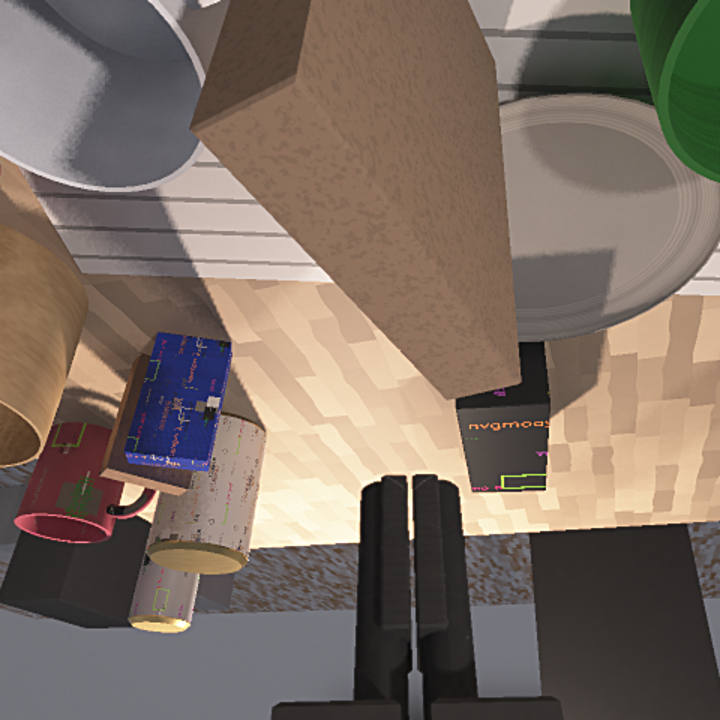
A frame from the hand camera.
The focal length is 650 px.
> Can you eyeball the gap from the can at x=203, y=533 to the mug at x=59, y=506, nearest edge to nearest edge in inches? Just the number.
0.7
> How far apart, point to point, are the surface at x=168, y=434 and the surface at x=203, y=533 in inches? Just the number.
4.2
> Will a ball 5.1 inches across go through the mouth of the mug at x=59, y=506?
No.
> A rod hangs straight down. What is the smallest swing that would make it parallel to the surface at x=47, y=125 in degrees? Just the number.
0
